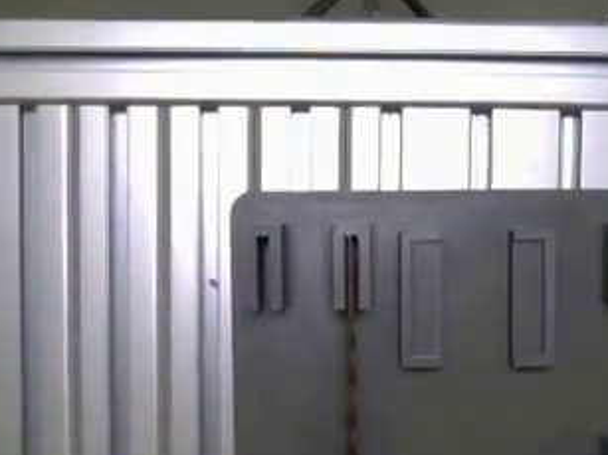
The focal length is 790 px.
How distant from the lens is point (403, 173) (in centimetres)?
34.3

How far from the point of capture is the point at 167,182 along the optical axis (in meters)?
0.350

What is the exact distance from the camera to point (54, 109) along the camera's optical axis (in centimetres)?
35.2

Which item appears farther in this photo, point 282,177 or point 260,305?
point 282,177

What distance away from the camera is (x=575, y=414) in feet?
1.077

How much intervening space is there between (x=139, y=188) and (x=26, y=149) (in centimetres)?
5.4

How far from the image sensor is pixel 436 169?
1.124ft

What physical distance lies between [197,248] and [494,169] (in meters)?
0.135

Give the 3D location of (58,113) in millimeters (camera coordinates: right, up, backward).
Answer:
(-107, 49, -352)

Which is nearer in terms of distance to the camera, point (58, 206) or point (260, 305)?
point (260, 305)

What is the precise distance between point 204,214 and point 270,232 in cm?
4.4

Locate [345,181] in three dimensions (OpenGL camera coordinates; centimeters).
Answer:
(1.9, 2.0, -34.4)

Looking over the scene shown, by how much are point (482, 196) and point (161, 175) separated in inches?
5.49

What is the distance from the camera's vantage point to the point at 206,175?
1.146 feet

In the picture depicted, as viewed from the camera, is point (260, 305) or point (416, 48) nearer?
point (260, 305)

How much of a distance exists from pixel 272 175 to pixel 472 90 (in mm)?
95

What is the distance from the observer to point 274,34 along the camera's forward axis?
1.141ft

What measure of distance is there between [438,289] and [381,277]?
25 mm

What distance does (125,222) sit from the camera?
351 millimetres

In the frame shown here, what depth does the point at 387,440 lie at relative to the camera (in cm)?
33.2

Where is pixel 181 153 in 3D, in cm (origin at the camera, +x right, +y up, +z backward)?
(-5.3, 3.2, -34.9)
